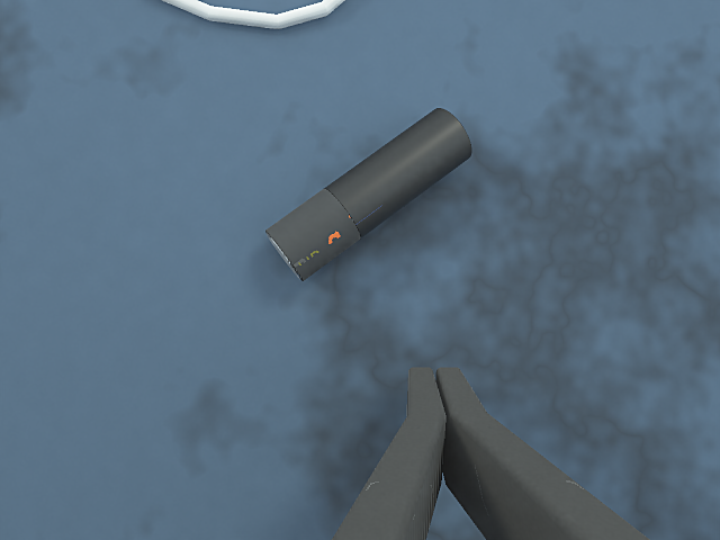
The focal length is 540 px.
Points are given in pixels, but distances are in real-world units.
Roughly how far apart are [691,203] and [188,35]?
13.5cm

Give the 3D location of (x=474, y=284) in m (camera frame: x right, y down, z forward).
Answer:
(0.028, 0.003, 0.133)

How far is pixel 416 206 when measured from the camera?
13.4cm

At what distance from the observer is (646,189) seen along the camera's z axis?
14.0 cm

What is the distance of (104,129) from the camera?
12.9 centimetres

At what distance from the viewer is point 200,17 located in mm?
135

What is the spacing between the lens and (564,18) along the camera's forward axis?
0.472 feet

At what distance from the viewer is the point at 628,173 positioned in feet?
0.459

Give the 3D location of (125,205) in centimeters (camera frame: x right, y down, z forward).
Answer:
(-5.5, -1.5, 12.8)

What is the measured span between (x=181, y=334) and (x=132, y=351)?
0.038 feet

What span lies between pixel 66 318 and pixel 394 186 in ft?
0.263

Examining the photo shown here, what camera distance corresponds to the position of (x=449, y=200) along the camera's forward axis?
135 mm

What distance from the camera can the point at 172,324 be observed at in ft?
0.411

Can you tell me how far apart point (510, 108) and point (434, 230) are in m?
0.038
